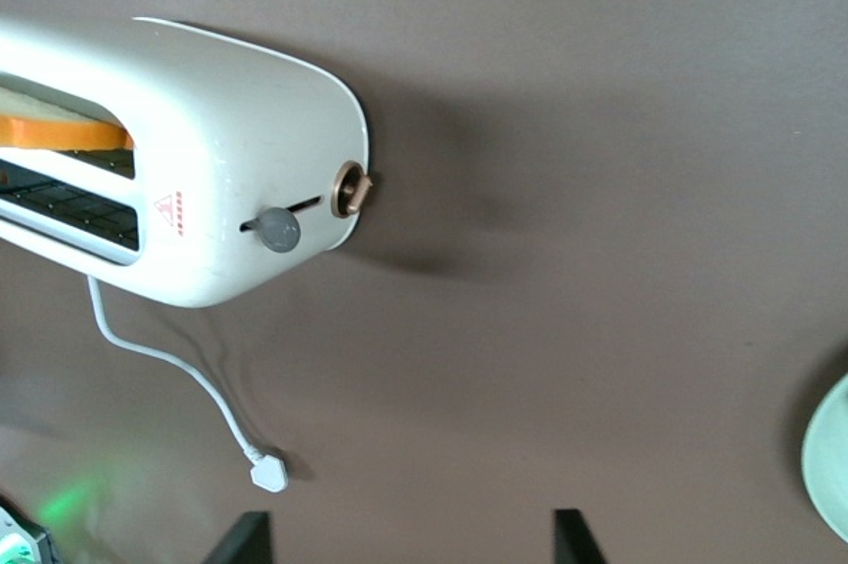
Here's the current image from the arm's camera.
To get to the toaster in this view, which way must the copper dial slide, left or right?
Left
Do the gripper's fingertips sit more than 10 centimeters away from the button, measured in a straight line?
Yes
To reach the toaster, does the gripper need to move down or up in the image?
Up
